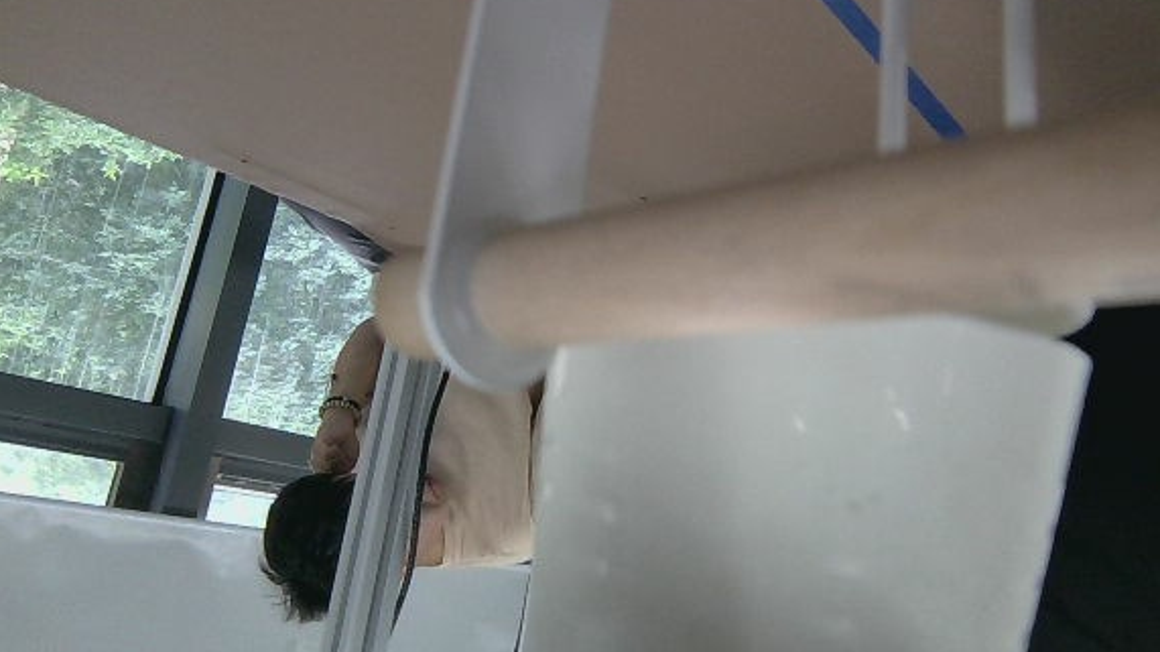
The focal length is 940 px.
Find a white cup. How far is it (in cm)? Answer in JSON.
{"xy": [787, 561], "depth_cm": 10.2}
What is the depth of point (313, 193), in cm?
57.5
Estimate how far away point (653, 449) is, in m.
0.107
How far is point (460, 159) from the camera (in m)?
0.103
